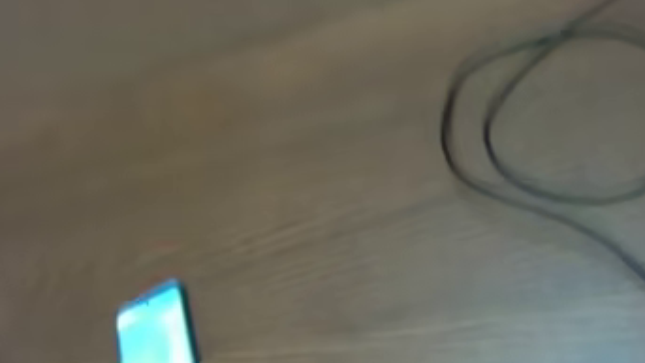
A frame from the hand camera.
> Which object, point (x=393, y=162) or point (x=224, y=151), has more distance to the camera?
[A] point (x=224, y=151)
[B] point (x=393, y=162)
[A]
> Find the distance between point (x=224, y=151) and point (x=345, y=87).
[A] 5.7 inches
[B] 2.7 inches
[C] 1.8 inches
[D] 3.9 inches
[A]
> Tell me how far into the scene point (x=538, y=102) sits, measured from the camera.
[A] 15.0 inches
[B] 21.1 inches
[B]
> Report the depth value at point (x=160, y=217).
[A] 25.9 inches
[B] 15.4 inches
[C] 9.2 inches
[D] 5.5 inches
[A]
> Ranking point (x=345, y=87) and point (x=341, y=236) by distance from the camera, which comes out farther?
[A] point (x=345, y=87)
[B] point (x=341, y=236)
[A]
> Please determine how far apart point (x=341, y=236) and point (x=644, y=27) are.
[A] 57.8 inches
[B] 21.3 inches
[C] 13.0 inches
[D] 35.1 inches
[C]
